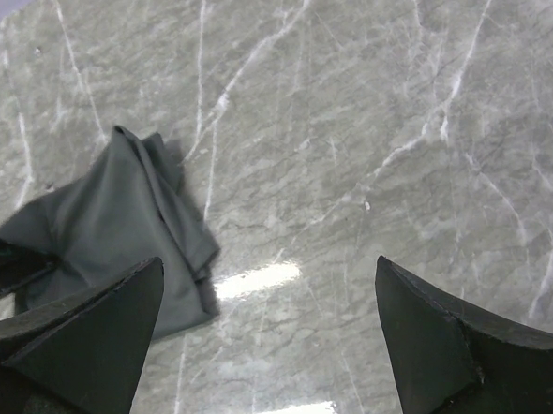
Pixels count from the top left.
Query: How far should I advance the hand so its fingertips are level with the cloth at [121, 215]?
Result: 158 mm.
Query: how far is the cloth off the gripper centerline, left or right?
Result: 154 mm to the left.
